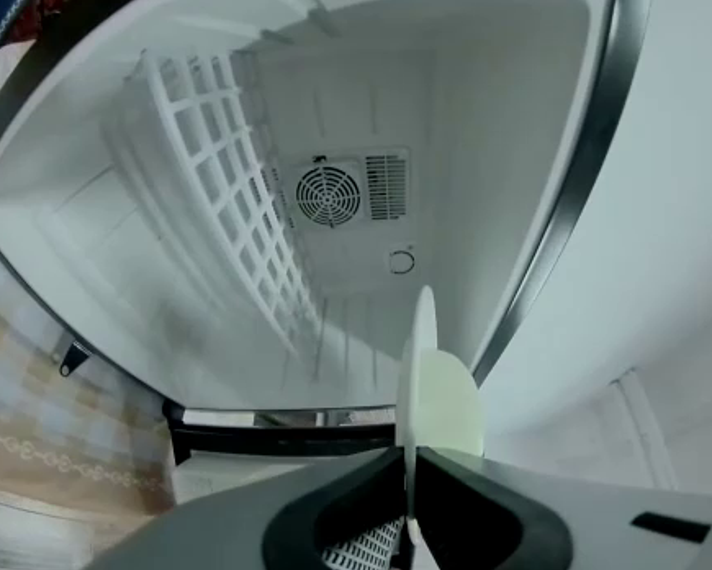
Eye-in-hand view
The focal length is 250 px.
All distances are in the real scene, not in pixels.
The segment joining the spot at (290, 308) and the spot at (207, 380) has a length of 0.204 meters.
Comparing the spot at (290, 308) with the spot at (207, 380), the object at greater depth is the spot at (207, 380).
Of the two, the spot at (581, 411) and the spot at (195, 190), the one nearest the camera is the spot at (195, 190).
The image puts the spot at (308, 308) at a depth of 0.344 meters.
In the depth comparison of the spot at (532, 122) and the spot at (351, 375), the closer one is the spot at (532, 122).
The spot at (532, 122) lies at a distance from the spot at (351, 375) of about 0.316 meters.
